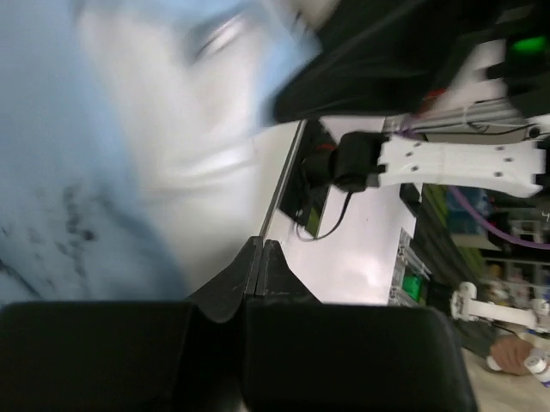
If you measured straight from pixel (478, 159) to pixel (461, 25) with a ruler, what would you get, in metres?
I'd say 0.342 metres.
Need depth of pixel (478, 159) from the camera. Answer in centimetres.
Looks like 44.1 centimetres.
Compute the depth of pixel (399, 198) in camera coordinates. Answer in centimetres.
92.7 centimetres.
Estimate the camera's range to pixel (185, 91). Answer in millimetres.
I'd estimate 419 millimetres.
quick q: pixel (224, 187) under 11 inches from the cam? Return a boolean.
false
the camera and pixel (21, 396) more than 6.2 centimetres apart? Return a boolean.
false
